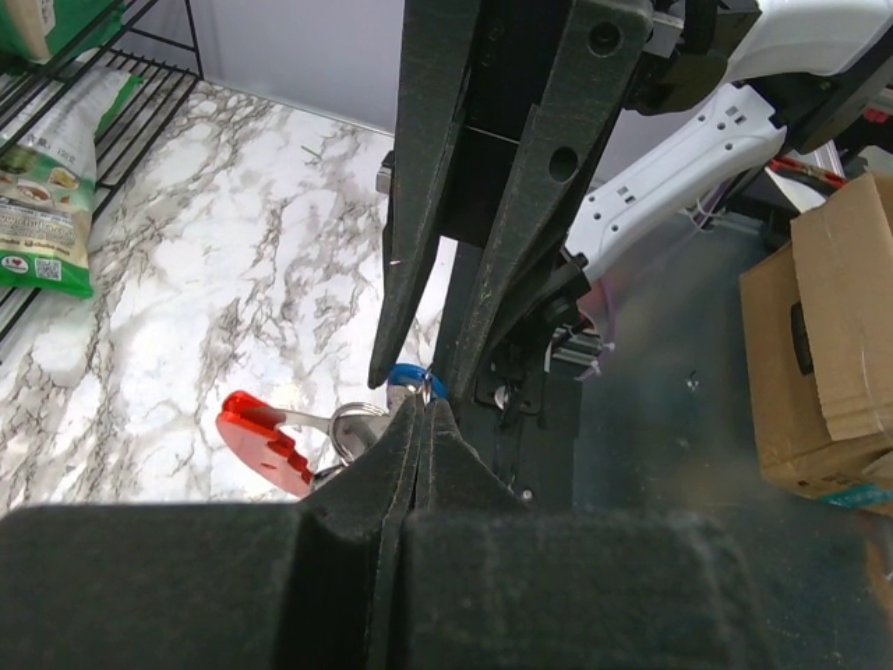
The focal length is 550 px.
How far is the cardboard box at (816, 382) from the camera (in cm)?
58.4
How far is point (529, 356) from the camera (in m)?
0.584
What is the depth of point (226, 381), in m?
0.509
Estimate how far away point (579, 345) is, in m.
0.596
